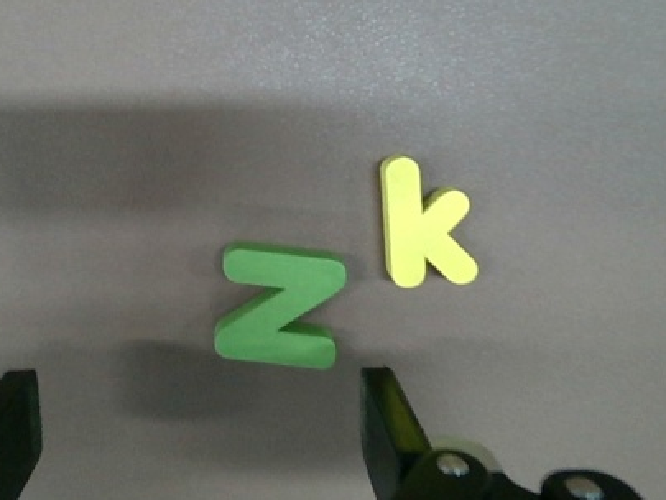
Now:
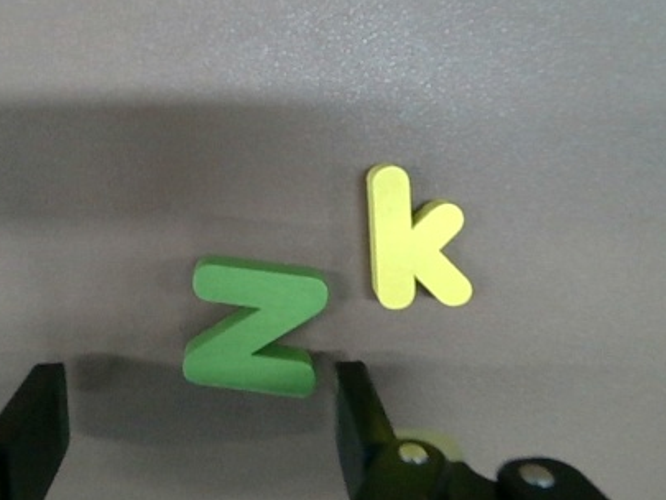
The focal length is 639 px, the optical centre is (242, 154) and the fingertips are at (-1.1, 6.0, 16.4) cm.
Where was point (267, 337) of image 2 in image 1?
[291, 314]
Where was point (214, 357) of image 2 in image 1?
[243, 334]
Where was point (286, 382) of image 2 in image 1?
[309, 355]
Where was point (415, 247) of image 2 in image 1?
[425, 231]
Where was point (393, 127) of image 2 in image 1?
[404, 122]
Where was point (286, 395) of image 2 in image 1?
[309, 367]
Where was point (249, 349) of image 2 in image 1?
[274, 326]
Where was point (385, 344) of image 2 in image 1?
[399, 320]
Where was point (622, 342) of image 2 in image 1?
[616, 316]
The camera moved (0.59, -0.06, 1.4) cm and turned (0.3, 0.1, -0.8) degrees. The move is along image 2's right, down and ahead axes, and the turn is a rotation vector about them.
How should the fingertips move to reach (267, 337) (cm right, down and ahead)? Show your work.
Same point in image 1: (291, 314)
Lens distortion: small
Corrected for the turn = (291, 314) rotated by (-0.3, -0.1, 0.8) degrees = (288, 318)
Parallax in x = 288 - 267 = 21 px
Pixels from centre = 288 - 242 = 46 px
Depth = (focal length * move right - pixels from centre * move ahead) / parallax = (639 * 0.59 - 46 * 1.4) / 21 = (377.01 - 64.4) / 21 = 312.61 / 21 = 14.9 cm
Right of the camera = (x - centre x) * depth / focal length = (267 - 242) * 14.9 / 639 = 0.6 cm
Down from the camera = (y - centre y) * depth / focal length = (337 - 154) * 14.9 / 639 = 4.3 cm
From the fingertips = (right, down, depth) - fingertips = (0.6, 4.3, 14.9) - (-1.1, 6.0, 16.4) = (1.7, -1.7, -1.5) cm
Would closing now pinch that exact spot? no
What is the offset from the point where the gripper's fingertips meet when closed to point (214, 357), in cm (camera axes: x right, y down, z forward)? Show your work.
Same point in image 1: (243, 334)
Lens distortion: small
Corrected for the turn = (243, 334) rotated by (-0.3, -0.1, 0.8) degrees = (239, 338)
Parallax in x = 239 - 214 = 25 px
Pixels from centre = 239 - 242 = -3 px
Depth = (focal length * move right - pixels from centre * move ahead) / parallax = (639 * 0.59 - (-3) * 1.4) / 25 = (377.01 - (-4.2)) / 25 = 381.21 / 25 = 15.2 cm
Right of the camera = (x - centre x) * depth / focal length = (214 - 242) * 15.2 / 639 = -0.7 cm
Down from the camera = (y - centre y) * depth / focal length = (357 - 154) * 15.2 / 639 = 4.8 cm
From the fingertips = (right, down, depth) - fingertips = (-0.7, 4.8, 15.2) - (-1.1, 6.0, 16.4) = (0.4, -1.2, -1.2) cm
Would closing now pinch that exact spot? maybe
